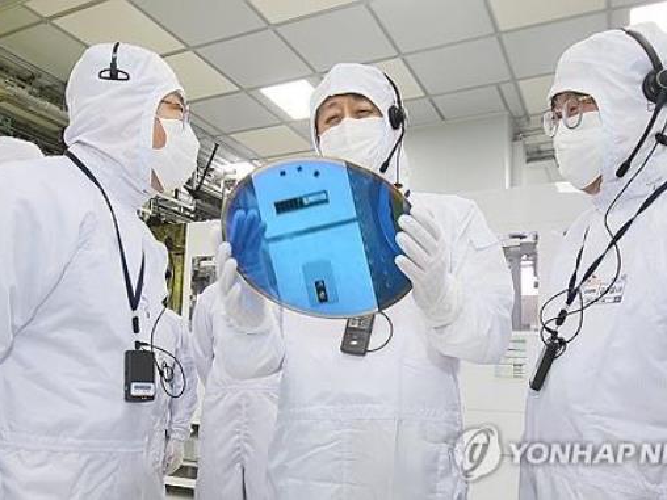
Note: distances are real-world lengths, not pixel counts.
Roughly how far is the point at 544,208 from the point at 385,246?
8.63 feet

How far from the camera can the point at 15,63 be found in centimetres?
421

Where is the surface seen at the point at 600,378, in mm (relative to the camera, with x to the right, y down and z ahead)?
(526, 253, 1111)

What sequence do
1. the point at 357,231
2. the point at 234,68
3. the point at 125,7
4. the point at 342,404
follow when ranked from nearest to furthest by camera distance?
the point at 357,231, the point at 342,404, the point at 125,7, the point at 234,68

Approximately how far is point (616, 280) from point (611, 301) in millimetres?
46

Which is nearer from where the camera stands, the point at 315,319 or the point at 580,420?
the point at 580,420

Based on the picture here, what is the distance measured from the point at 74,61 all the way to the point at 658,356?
14.1 ft

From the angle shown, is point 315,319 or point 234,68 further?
point 234,68

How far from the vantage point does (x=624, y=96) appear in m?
1.28

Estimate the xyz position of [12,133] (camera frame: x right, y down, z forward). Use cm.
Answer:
(-270, -98, 486)

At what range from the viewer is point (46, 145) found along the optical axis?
5178mm

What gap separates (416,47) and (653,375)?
10.5 ft

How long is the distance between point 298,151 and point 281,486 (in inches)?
187

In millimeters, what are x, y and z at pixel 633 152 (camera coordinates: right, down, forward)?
(673, -218, 1265)

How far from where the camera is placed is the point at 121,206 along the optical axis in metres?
1.39

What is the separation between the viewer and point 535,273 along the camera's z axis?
3.34 meters

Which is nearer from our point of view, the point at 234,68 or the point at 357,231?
the point at 357,231

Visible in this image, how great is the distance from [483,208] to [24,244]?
9.64 ft

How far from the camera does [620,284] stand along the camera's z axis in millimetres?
1159

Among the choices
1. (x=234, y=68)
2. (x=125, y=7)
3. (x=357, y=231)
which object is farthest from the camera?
(x=234, y=68)

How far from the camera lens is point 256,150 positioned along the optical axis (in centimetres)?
572

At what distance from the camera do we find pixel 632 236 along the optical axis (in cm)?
120

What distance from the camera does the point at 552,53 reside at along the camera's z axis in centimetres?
383
